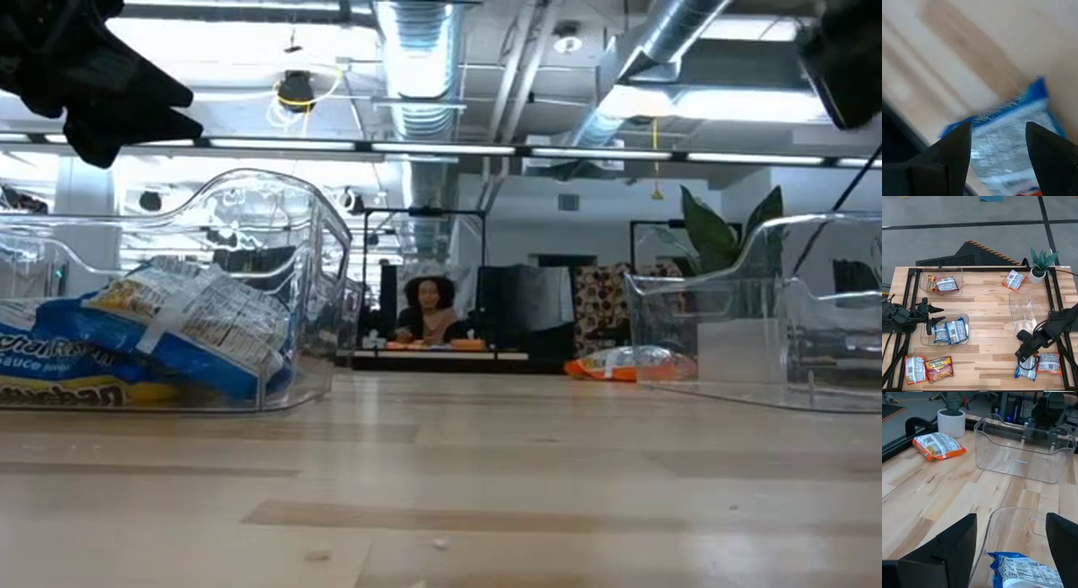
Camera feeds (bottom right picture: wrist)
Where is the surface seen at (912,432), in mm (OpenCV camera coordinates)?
(-240, -208, 707)

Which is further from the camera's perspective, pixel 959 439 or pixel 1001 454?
pixel 959 439

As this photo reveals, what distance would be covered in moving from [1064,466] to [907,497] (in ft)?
1.232

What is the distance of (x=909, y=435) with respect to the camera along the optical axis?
705 millimetres

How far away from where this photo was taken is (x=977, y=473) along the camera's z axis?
51.7 cm

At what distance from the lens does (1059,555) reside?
0.086 metres

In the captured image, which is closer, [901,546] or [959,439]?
[901,546]

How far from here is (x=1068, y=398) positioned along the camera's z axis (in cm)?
173.1

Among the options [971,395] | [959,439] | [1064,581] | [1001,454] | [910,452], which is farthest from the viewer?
[971,395]

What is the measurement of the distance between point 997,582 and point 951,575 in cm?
17.1

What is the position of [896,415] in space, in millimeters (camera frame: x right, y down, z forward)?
(-1500, -1357, 3567)

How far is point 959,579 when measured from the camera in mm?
74

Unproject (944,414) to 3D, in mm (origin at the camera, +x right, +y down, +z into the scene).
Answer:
(-122, -265, 683)

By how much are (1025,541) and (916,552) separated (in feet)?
1.008

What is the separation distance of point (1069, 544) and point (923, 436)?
601mm

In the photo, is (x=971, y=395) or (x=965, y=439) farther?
(x=971, y=395)

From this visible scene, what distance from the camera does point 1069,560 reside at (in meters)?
0.076

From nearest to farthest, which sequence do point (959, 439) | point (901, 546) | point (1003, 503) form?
point (901, 546) < point (1003, 503) < point (959, 439)

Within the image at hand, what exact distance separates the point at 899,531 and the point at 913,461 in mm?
252

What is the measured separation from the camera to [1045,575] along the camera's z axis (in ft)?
0.742

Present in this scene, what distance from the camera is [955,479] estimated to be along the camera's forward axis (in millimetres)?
485

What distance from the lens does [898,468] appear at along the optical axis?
1.663 ft

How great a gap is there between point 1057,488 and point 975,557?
295 mm
